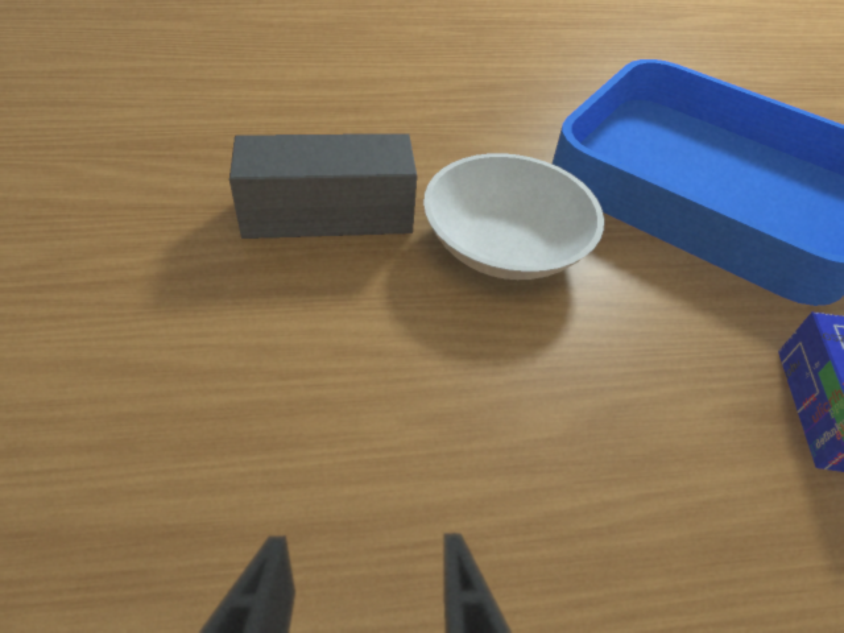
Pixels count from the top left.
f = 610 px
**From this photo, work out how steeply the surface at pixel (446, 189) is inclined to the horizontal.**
about 61°

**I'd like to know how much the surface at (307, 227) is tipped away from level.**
about 90°

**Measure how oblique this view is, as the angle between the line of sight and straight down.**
about 41°

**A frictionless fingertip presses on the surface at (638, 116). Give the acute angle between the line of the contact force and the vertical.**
about 0°

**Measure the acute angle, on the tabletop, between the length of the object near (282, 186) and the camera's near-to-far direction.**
about 78°

